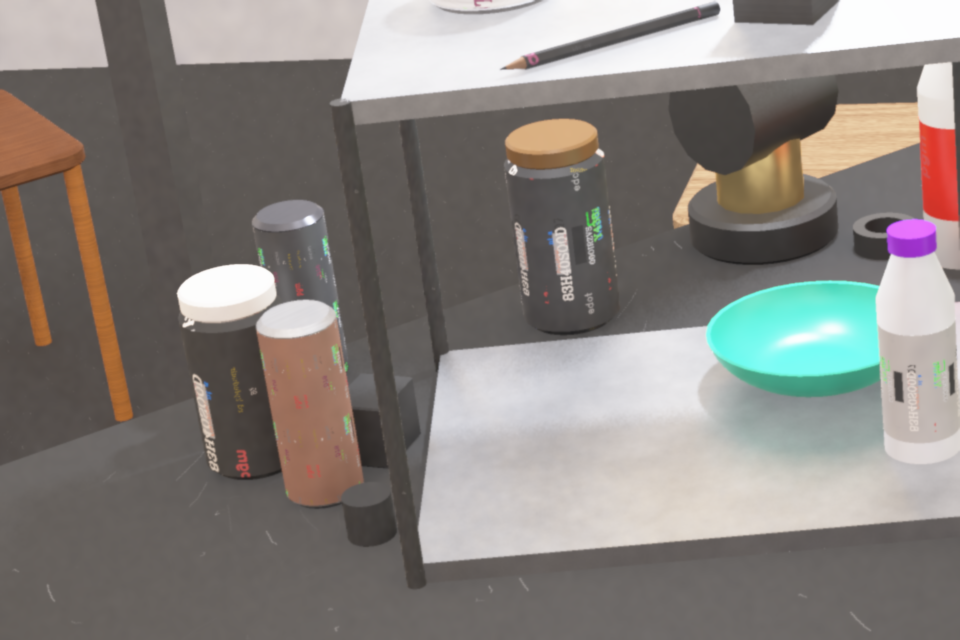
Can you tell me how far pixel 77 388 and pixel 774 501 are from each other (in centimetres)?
251.4

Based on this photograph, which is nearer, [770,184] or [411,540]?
[411,540]

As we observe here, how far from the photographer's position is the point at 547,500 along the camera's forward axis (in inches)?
59.36

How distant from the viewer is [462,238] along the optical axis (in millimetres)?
4215

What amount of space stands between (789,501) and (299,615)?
1.035ft

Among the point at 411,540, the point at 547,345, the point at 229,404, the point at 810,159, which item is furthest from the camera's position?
the point at 810,159

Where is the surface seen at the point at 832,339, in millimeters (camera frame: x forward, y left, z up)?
(1657, -251, -14)

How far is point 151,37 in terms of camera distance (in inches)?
119.98

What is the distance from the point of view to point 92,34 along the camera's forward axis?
5410mm

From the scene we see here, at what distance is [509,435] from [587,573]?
0.575ft

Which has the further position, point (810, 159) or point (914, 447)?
point (810, 159)

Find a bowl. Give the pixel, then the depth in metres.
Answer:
[801,338], 1.663 metres

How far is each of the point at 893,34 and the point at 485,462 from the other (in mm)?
426

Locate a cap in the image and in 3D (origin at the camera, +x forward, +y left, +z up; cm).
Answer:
(369,514), at (150.1, 7.1, -12.5)

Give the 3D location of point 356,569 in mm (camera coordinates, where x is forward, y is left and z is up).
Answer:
(1487, 79, -159)

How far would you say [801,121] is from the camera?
1819 mm

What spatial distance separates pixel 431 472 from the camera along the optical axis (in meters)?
1.563

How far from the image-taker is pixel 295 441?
1543mm

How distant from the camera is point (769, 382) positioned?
155.9 centimetres
